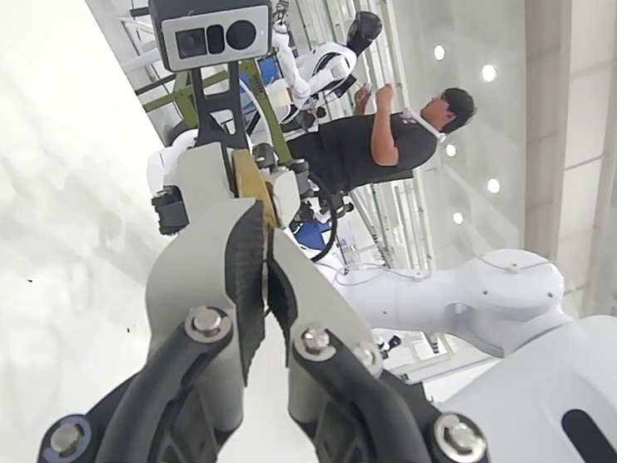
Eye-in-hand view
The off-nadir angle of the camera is 88 degrees.
